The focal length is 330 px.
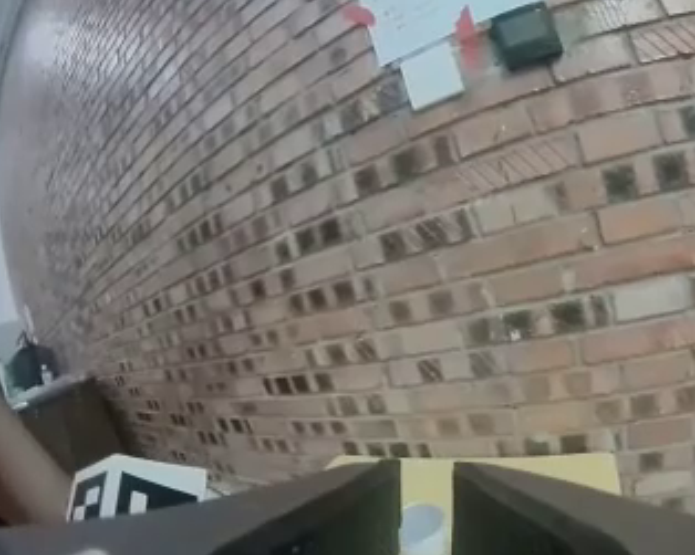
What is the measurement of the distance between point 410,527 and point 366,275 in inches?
16.48

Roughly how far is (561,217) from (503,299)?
0.15 meters

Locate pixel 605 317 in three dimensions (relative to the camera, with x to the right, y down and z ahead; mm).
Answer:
(378, 56, 399)

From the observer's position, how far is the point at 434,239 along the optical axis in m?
0.53

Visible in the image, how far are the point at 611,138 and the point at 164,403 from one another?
156.7cm

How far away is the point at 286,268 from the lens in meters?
0.72

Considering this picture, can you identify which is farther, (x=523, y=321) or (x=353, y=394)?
(x=353, y=394)

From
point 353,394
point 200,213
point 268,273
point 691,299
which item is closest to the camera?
point 691,299

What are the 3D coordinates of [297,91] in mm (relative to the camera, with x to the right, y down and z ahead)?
(-108, -363, 630)

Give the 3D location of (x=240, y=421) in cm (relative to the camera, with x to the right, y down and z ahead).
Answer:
(-33.3, 42.1, 96.0)

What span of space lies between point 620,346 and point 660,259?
14.5 cm

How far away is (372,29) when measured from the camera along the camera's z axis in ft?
1.71

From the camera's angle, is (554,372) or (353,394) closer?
(554,372)

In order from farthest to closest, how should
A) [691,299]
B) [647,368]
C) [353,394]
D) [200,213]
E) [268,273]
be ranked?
[200,213] > [268,273] > [353,394] > [647,368] > [691,299]

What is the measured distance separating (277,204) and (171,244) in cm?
45.7

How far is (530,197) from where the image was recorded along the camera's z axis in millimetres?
436

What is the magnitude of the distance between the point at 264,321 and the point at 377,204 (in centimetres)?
40.3

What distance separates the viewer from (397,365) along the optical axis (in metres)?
0.62

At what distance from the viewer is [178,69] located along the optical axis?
839mm

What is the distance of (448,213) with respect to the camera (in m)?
0.51

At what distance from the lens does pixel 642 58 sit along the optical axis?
0.31 m

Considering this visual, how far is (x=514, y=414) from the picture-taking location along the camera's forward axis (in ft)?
1.65

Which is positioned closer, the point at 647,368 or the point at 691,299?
the point at 691,299
